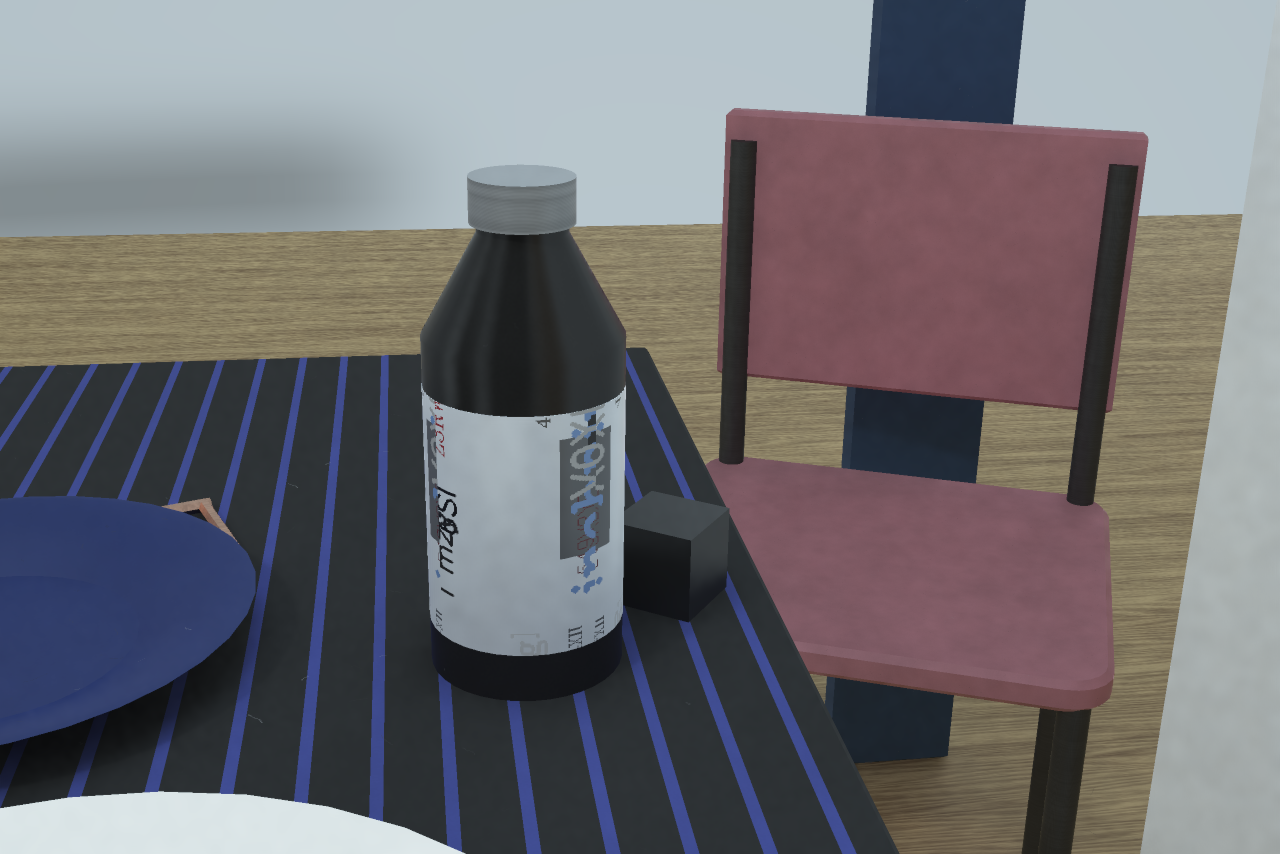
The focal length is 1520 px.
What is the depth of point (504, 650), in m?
0.436
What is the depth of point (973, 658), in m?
1.297
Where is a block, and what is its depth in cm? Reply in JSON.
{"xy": [674, 555], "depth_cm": 48.2}
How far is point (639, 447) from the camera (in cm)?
63.0
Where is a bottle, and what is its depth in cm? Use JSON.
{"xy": [524, 449], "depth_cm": 41.3}
